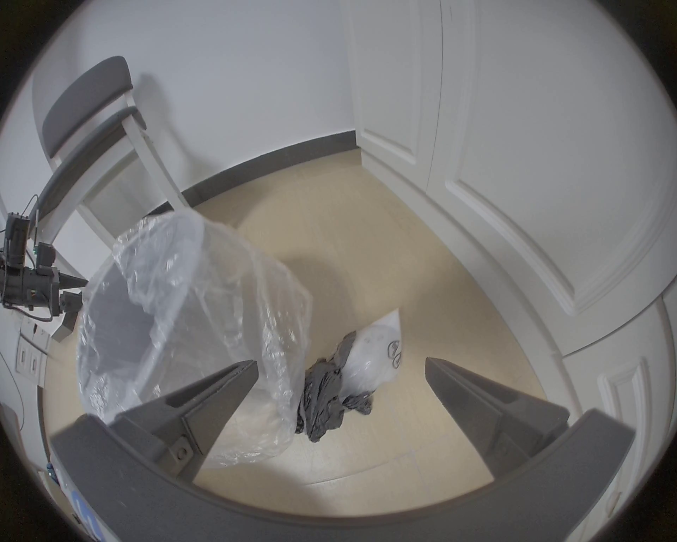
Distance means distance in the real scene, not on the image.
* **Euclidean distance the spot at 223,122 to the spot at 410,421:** 1023 millimetres
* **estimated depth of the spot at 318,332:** 310 millimetres
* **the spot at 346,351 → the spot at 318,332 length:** 98 millimetres
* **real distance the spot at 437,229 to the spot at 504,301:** 214 millimetres
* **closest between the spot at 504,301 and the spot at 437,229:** The spot at 504,301
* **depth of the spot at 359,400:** 208 millimetres
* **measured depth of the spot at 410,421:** 209 millimetres
